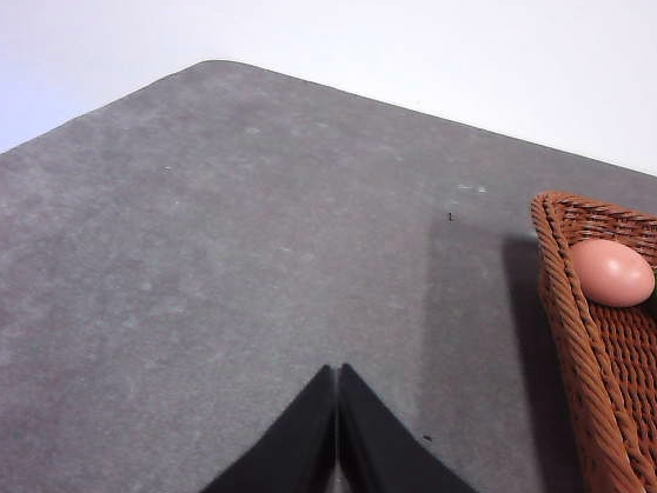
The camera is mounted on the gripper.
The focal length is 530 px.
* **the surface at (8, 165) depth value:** 40 centimeters
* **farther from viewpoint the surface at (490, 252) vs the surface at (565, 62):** The surface at (565, 62)
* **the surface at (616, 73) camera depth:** 65 centimeters
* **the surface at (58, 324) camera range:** 28 centimeters
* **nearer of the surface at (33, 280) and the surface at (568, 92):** The surface at (33, 280)
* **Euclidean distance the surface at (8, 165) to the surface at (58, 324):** 18 centimeters
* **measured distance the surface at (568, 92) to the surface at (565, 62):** 4 centimeters
